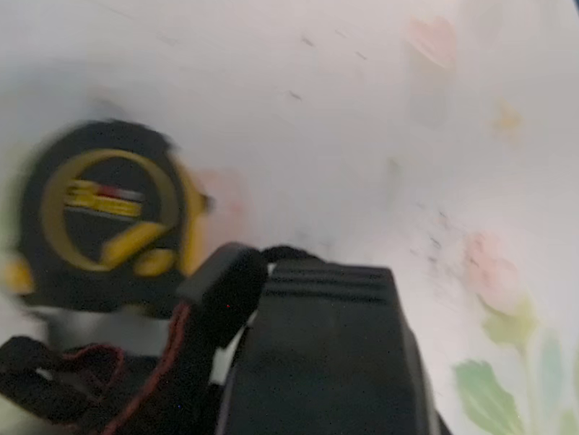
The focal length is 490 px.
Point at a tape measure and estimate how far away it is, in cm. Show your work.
Position in the image: (111, 220)
Edge pixels: (17, 204), (194, 230)
Size in the image = √((194 - 17)² + (230 - 204)²) = 179 px
Real size ≈ 5.7 cm
Depth = focal length × real size / size in the image = 490 × 5.7 / 179 = 15.6 cm
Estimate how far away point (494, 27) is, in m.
0.330
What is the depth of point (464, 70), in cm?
30.7
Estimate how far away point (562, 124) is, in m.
0.334
